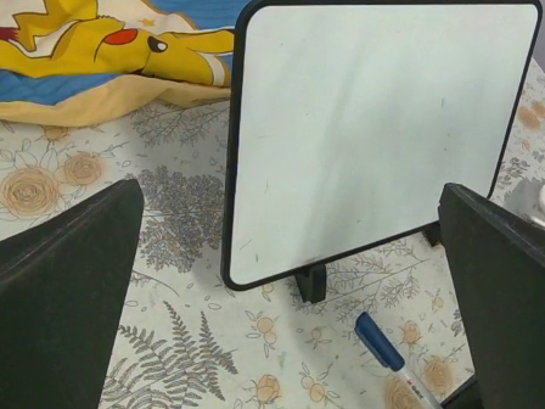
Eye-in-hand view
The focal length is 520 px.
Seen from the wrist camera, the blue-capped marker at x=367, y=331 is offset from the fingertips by 5 centimetres to the right.
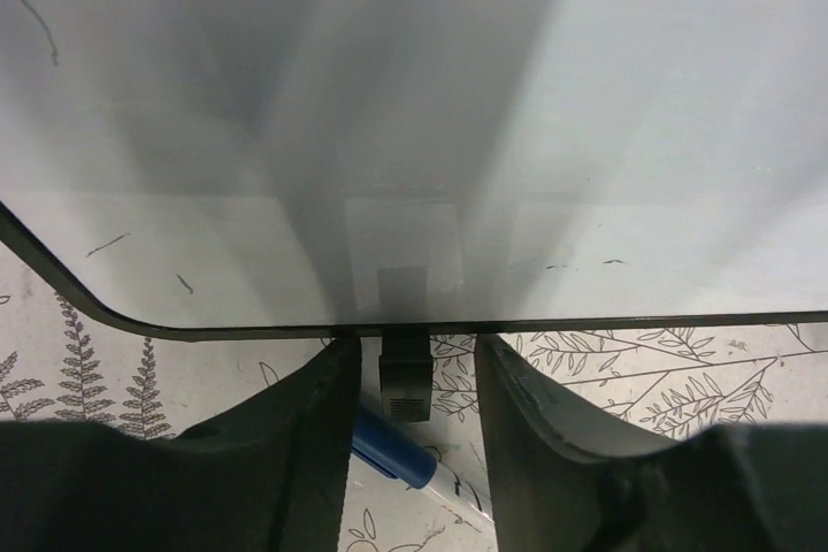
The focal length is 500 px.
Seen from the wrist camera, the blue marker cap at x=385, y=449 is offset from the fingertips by 1 centimetre to the left.
